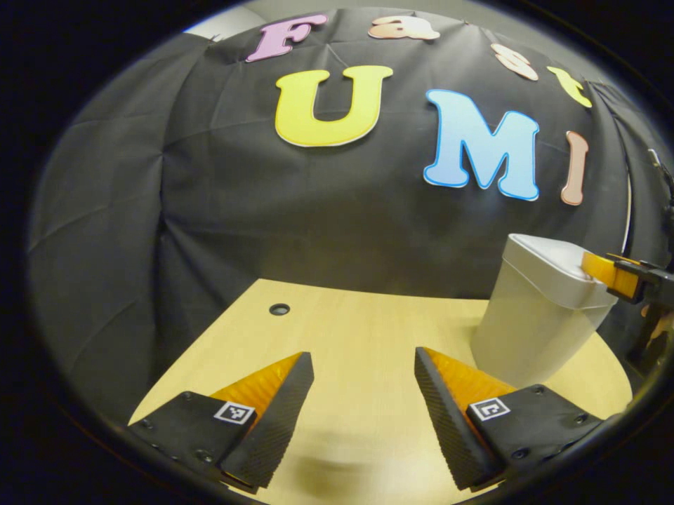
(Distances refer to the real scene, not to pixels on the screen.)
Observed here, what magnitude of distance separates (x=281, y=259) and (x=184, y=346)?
0.717m

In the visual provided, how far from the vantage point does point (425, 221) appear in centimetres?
54.1

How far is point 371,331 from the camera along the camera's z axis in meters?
0.503

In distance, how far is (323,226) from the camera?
60.6 centimetres

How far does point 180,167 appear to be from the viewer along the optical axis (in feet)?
2.037

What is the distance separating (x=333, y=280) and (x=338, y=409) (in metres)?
0.425

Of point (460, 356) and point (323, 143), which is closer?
point (460, 356)

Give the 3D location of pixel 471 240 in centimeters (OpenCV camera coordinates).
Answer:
(36.4, -4.1, 53.3)

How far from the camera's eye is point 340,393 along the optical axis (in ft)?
1.073

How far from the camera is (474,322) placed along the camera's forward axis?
506 millimetres

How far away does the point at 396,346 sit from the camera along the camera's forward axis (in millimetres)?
448

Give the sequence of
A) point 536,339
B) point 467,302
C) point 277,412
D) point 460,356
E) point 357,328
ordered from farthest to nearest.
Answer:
point 467,302, point 357,328, point 460,356, point 536,339, point 277,412

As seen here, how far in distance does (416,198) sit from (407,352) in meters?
0.420

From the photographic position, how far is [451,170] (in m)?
0.479

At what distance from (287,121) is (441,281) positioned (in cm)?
68.2

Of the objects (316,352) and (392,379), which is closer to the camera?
(392,379)

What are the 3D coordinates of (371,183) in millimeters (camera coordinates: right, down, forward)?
(85, -199, 538)

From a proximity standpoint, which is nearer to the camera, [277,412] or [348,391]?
[277,412]

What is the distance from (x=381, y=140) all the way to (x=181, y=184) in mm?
700

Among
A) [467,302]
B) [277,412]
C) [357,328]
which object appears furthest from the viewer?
[467,302]

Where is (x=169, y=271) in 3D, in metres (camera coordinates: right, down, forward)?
(-0.716, 0.081, 0.756)

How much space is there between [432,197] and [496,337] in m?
0.402

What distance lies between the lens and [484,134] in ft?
1.371
